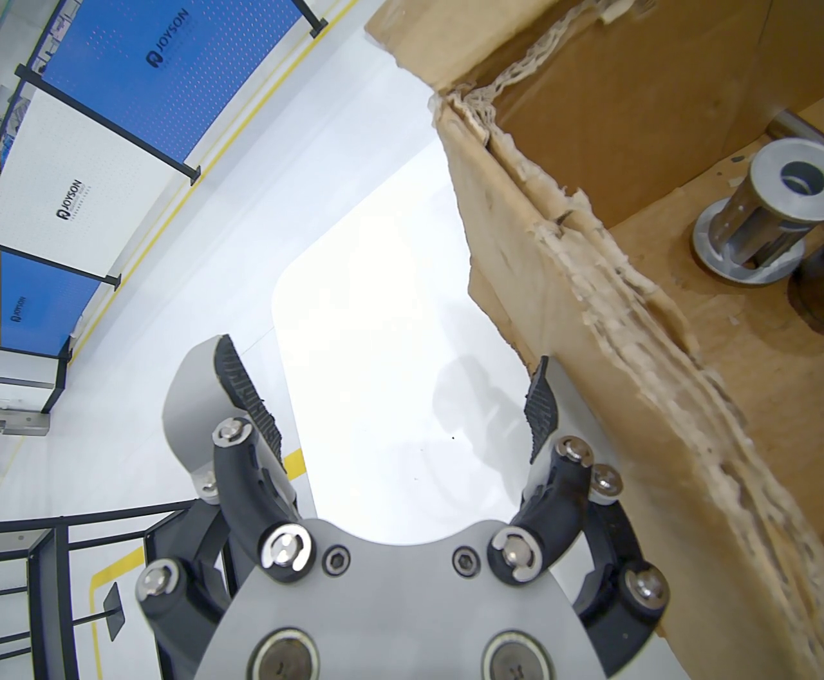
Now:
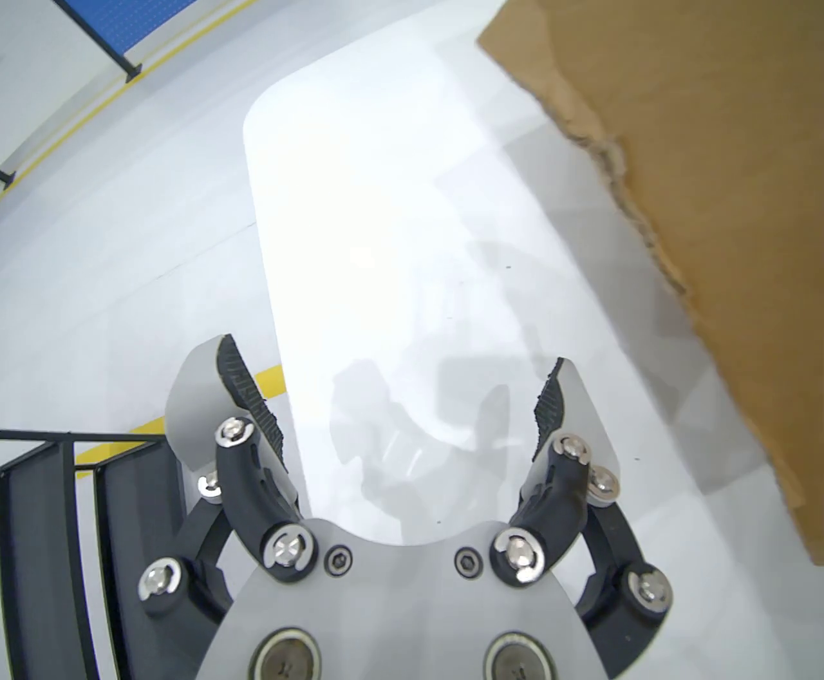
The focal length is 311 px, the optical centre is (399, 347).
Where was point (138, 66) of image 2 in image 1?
[197, 168]
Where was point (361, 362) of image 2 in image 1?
[365, 508]
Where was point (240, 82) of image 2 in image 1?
[280, 166]
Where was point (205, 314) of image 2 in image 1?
[285, 377]
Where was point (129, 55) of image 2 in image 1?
[188, 161]
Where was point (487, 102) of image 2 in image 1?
[434, 278]
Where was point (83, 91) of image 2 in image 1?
[160, 199]
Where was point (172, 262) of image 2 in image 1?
[253, 335]
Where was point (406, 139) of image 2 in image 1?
[379, 318]
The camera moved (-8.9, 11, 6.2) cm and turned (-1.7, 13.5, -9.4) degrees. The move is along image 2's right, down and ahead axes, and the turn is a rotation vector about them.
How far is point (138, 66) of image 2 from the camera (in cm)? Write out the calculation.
Match in image 1: (197, 168)
Lens distortion: too large to triangulate
Depth by eye ≈ 183.0 cm
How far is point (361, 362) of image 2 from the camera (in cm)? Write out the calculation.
Match in image 1: (365, 508)
Lens distortion: small
With the camera's turn undone = (365, 508) rotated by (1.7, -13.5, 9.4) degrees = (262, 492)
Disparity in y = 492 − 362 = 130 px
Pixels from centre = 492 − 347 = 145 px
Depth = (focal length × move down − pixels from centre × move ahead) ÷ disparity = (311 × 11 − 145 × 6.2) ÷ 130 = (3421 − 899) ÷ 130 = 2522 ÷ 130 = 19.4 cm
